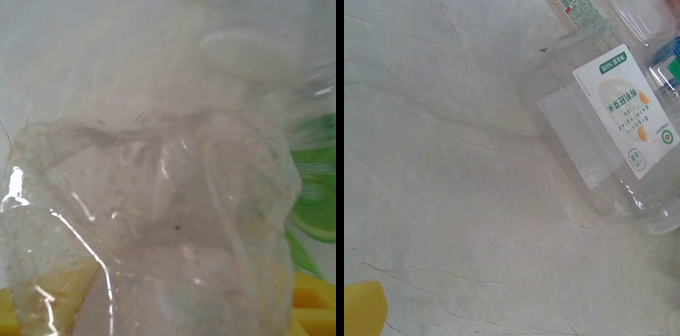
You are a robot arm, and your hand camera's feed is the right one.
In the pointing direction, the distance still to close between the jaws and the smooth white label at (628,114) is 5.7 in.
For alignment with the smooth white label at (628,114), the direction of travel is right.
